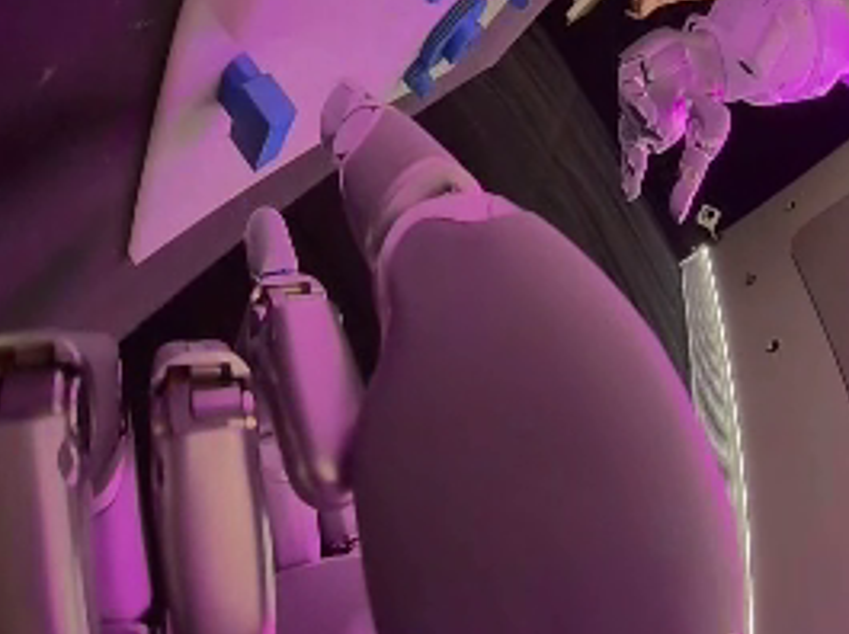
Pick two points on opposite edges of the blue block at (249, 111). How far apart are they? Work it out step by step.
Actual span ≈ 1.9 cm
Endpoints: (232, 125), (281, 89)
Span in pixels = sqrt((281 - 232)^2 + (125 - 89)^2) = 61 px
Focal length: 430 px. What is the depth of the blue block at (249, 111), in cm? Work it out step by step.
Distance = focal length * actual span / span in pixels = 430 * 1.9 / 61 = 13.4 cm
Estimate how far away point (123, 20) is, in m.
0.086
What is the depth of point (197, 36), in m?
0.106
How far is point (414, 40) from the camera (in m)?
0.262
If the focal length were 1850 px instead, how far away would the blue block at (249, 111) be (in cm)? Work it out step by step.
Distance = focal length * actual span / span in pixels = 1850 * 1.9 / 61 = 57.6 cm
